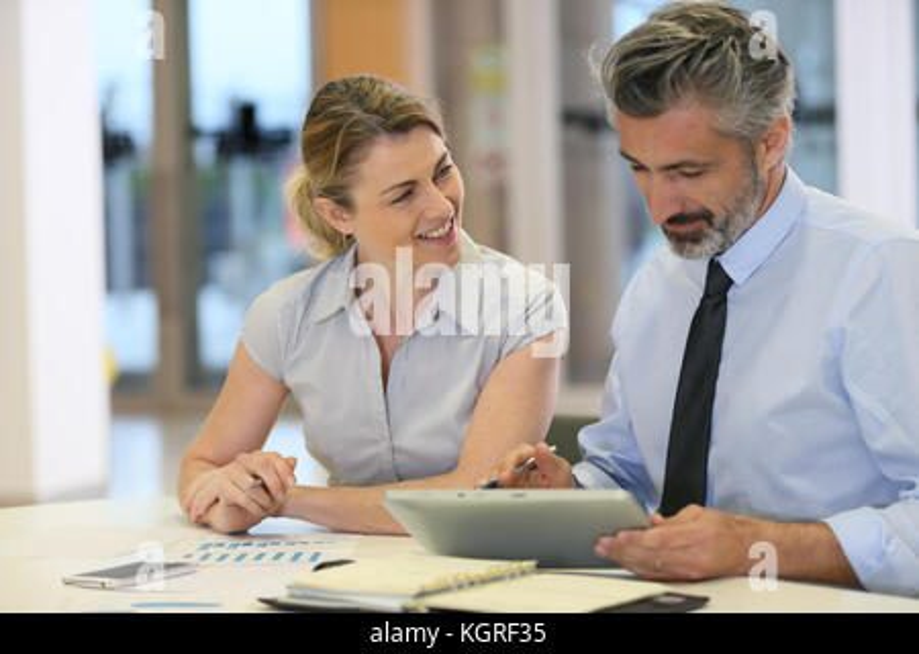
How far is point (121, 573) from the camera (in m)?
3.224
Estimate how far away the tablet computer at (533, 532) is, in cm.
312.4
